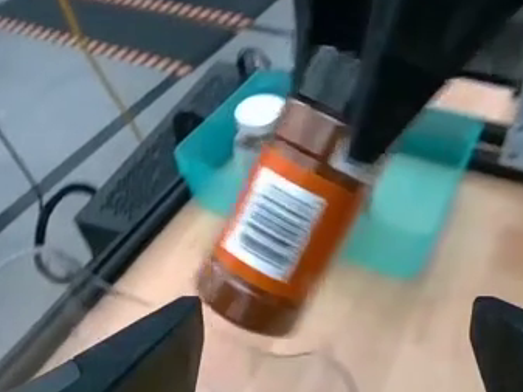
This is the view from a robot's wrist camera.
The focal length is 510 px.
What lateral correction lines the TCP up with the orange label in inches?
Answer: left by 0.3
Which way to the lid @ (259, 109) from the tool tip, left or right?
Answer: left
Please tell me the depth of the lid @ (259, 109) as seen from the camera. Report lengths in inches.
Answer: 17.4
